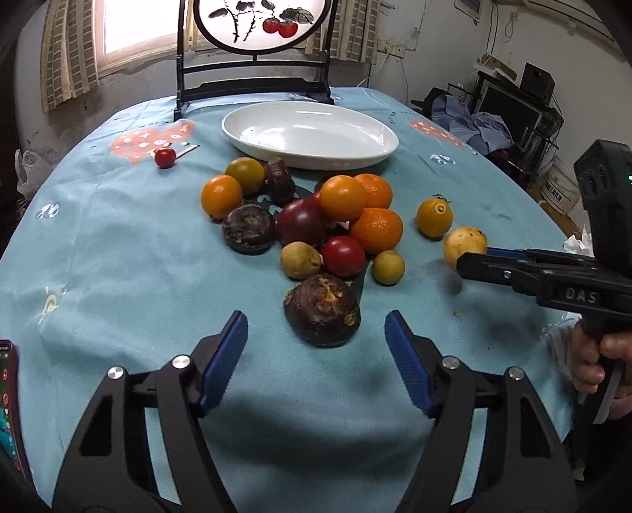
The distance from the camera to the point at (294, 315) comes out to 137 millimetres.
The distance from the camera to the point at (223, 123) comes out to 275 millimetres.
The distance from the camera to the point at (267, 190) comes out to 227 millimetres.
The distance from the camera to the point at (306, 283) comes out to 150 millimetres.
